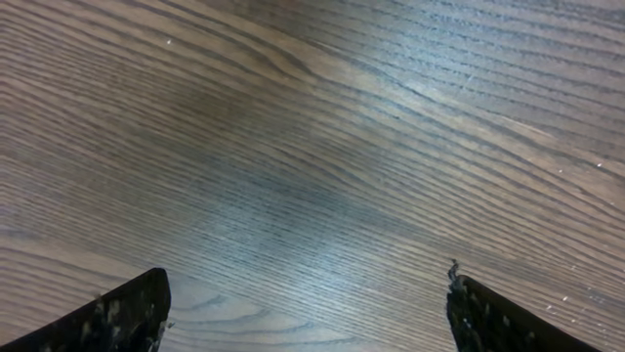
Using depth, how far is pixel (x=310, y=284) from pixel (x=311, y=264)? 15 millimeters
Find the distance between pixel (x=311, y=264) and the camera. 195 millimeters
Next, the distance between pixel (x=300, y=185) and pixel (x=318, y=132). 32 millimeters
depth of pixel (x=312, y=285) relative to pixel (x=318, y=132), how much more 32 millimeters
What's the straight distance from pixel (x=235, y=158) over to pixel (x=312, y=285)? 93 millimeters
Given 300 millimeters, is pixel (x=235, y=158) nearer the camera than that? Return a boolean. true
is the camera less than 470 millimeters away from pixel (x=310, y=284)
Return a boolean. true
